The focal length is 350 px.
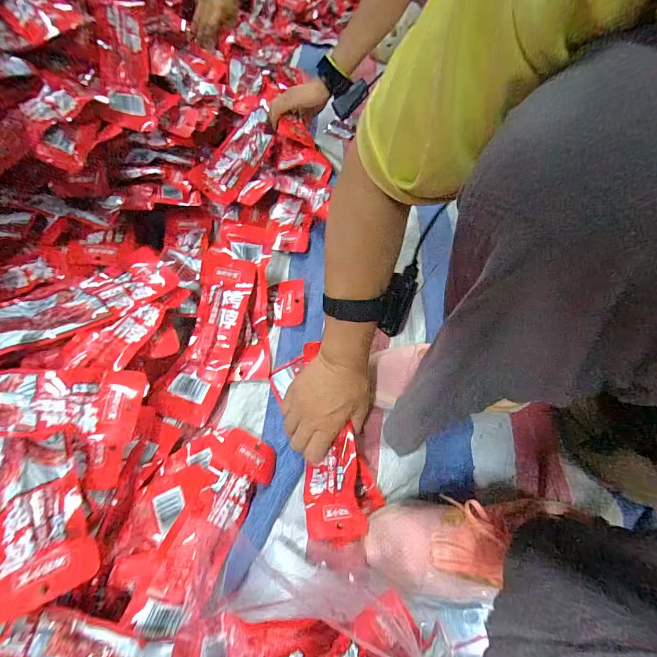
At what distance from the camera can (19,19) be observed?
0.450 metres

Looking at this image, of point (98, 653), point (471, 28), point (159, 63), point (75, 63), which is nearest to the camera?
point (471, 28)

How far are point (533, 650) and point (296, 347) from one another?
405 mm

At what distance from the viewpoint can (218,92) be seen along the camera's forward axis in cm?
65.2

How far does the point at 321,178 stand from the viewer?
2.273 ft

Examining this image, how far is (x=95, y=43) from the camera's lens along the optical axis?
0.520 metres

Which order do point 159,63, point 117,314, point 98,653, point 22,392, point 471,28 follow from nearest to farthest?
point 471,28 → point 98,653 → point 22,392 → point 117,314 → point 159,63

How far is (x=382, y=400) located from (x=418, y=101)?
1.209 ft

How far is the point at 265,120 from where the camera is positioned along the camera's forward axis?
66.8cm

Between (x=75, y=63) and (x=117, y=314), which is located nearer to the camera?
(x=117, y=314)

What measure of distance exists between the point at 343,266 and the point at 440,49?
0.603 feet

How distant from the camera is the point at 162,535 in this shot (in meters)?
0.374

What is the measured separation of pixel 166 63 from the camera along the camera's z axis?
0.586 metres

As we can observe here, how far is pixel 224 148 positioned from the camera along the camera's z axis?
620mm

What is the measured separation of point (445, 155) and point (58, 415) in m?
0.415

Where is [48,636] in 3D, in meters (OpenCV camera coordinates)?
(-0.245, 0.269, 0.305)

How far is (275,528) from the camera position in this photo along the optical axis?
1.360 feet

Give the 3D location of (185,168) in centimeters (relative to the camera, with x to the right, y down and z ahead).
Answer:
(-24.0, -27.0, 58.8)

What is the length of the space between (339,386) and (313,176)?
46.7 centimetres

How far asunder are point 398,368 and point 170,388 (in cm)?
31.1

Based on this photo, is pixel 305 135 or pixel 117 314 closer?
pixel 117 314

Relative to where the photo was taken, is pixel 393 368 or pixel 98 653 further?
pixel 393 368

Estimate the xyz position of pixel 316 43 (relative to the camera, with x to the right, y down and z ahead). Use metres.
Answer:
(-0.035, -0.833, 1.021)
